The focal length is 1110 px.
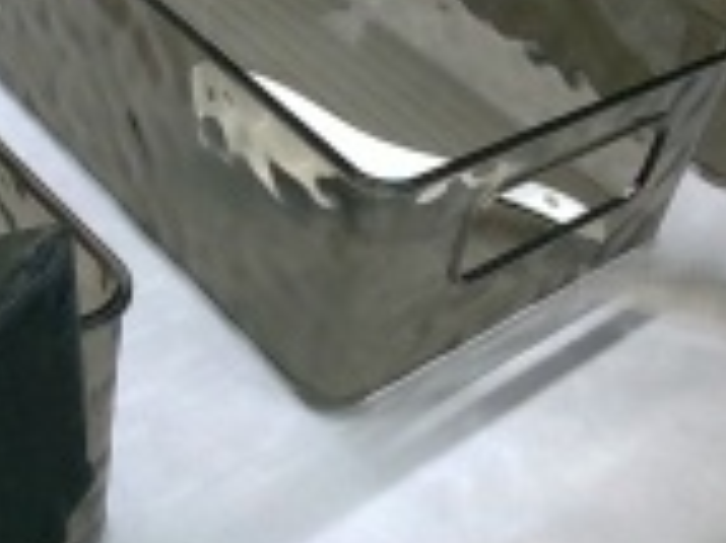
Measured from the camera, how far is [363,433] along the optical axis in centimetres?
28.5

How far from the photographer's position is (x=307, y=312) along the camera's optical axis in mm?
272

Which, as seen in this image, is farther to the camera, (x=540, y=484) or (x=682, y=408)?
(x=682, y=408)

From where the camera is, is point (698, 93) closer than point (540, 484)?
No

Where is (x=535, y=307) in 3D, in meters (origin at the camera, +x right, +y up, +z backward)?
(0.052, -0.010, -0.332)

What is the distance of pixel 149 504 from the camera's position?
0.852 ft

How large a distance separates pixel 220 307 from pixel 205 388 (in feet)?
0.089

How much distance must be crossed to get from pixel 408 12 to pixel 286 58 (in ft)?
0.178

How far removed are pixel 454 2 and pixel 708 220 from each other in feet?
0.401

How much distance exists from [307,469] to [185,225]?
7.7 cm

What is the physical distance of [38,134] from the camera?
35.2 centimetres

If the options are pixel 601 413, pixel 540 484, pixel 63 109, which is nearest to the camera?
pixel 540 484

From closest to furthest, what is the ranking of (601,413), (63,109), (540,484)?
1. (540,484)
2. (601,413)
3. (63,109)

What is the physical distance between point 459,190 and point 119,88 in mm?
109

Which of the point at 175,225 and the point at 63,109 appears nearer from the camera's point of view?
the point at 175,225

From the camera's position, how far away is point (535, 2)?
1.233 ft

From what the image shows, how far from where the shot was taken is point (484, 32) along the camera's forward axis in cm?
39.9

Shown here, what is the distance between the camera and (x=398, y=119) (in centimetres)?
39.3

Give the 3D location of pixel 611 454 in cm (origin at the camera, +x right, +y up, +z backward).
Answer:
(6.7, -4.8, -29.4)

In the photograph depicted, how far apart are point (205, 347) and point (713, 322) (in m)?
0.157

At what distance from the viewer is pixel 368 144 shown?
37.7 cm

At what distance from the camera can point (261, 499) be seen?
26.5 centimetres

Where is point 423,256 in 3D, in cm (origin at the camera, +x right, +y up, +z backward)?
(1.5, 0.4, -26.3)
